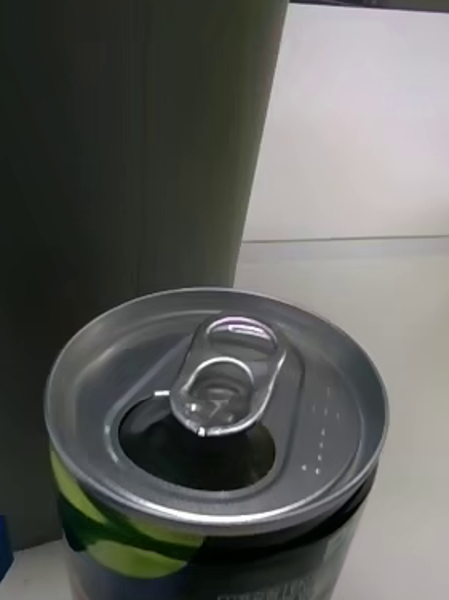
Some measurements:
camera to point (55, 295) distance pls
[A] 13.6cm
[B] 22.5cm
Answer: A
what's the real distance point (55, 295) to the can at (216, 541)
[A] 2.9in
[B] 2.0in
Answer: A
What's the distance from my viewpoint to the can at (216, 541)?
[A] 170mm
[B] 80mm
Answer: B
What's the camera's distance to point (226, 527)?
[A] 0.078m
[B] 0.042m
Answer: A
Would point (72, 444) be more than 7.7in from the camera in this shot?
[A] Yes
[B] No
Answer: B
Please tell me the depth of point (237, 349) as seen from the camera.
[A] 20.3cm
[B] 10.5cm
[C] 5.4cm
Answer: B
